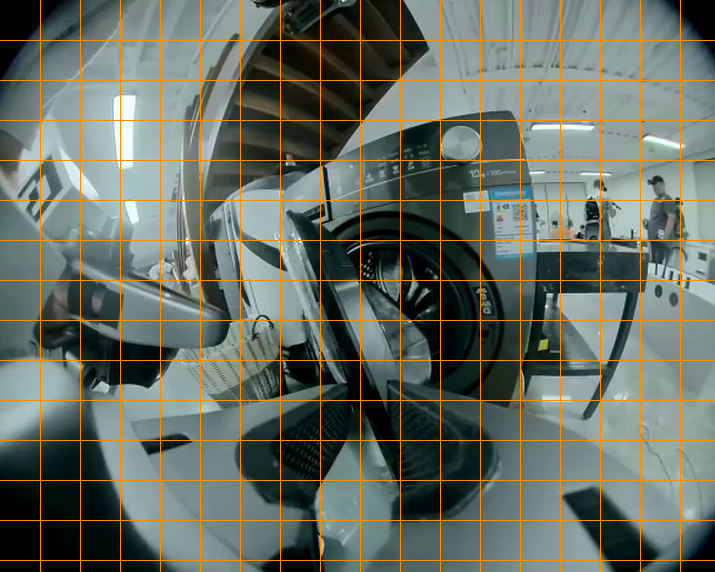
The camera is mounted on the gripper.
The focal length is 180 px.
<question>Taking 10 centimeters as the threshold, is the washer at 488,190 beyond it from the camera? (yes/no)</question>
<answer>yes</answer>
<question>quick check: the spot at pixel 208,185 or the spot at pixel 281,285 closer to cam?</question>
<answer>spot at pixel 281,285</answer>
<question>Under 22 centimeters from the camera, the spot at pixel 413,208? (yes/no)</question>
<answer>no</answer>
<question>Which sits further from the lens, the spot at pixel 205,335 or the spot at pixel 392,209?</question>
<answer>spot at pixel 392,209</answer>
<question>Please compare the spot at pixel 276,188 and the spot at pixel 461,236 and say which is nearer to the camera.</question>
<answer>spot at pixel 461,236</answer>
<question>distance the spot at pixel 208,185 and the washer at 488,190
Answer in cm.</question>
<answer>184</answer>
